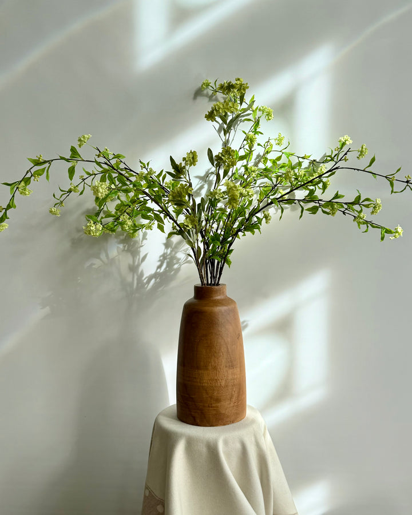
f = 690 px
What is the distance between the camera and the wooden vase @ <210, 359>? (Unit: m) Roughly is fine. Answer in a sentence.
The distance from the camera to the wooden vase @ <210, 359> is 1.46 meters.
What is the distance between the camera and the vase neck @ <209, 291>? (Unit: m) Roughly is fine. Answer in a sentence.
The distance from the camera to the vase neck @ <209, 291> is 1.49 meters.
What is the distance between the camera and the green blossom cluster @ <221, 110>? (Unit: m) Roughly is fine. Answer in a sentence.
The distance from the camera to the green blossom cluster @ <221, 110> is 1.48 meters.
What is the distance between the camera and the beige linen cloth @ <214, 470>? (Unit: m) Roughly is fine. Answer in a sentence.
The distance from the camera to the beige linen cloth @ <214, 470> is 1.41 meters.
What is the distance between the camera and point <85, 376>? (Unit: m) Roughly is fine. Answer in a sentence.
The distance from the camera to point <85, 376> is 1.71 meters.
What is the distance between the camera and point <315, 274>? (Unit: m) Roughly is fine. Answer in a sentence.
The distance from the camera to point <315, 274> is 1.71 meters.
